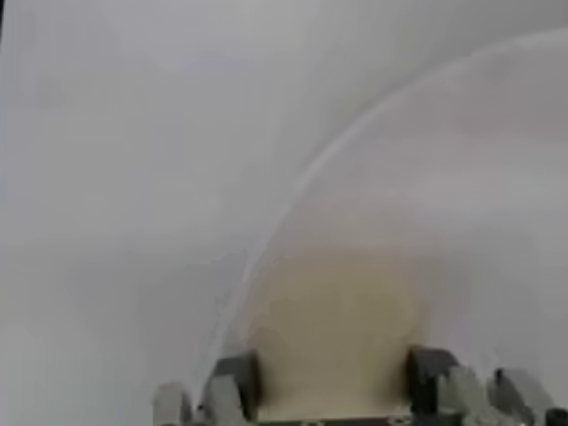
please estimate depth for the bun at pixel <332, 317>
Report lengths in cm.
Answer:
23.4 centimetres
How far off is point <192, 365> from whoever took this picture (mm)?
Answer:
256 millimetres
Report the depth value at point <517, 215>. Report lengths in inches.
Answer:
9.4 inches
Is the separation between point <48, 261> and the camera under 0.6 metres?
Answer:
Yes
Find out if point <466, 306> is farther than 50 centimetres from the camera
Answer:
No
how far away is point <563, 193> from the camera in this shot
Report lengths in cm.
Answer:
23.6 centimetres
